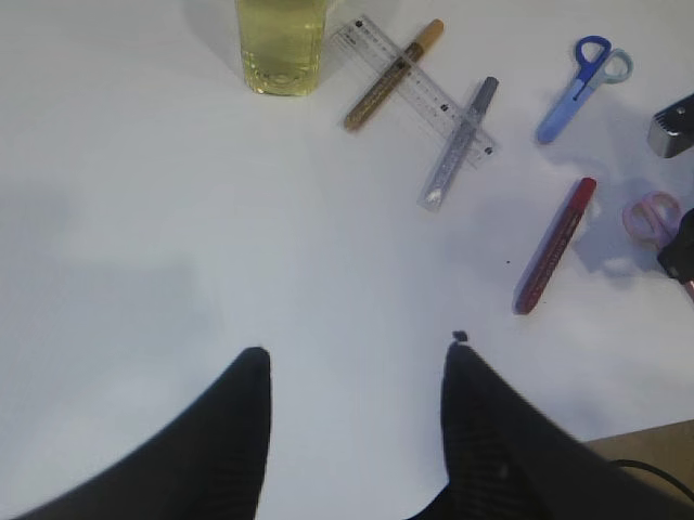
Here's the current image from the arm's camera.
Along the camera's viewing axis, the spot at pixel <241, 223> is 39.9 cm out.
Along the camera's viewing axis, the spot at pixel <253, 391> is 9.9 cm out.
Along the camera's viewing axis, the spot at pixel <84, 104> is 40.9 cm out.
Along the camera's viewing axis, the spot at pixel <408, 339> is 39.1 cm out.
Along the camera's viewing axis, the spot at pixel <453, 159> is 42.6 cm out.
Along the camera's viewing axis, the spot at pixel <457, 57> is 46.2 cm out.
